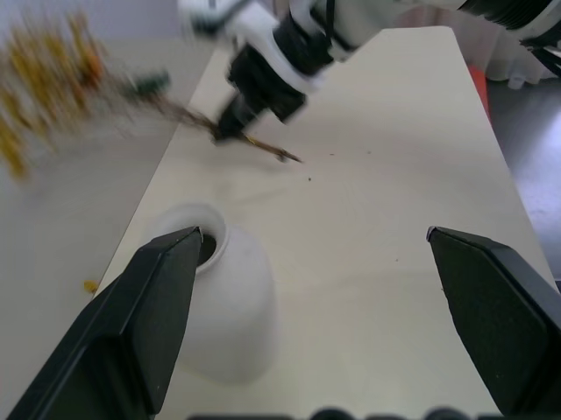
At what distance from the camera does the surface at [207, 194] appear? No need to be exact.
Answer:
0.38 metres
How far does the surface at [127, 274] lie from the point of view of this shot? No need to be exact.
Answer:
0.07 metres
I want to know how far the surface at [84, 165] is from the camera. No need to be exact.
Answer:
0.42 metres
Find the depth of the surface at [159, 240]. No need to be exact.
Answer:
0.09 metres
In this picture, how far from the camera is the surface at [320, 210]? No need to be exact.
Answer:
0.35 metres
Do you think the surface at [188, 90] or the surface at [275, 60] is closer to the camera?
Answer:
The surface at [275, 60]
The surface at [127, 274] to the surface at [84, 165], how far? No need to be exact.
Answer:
0.41 metres
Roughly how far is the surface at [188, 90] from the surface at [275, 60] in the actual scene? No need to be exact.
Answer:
0.26 metres
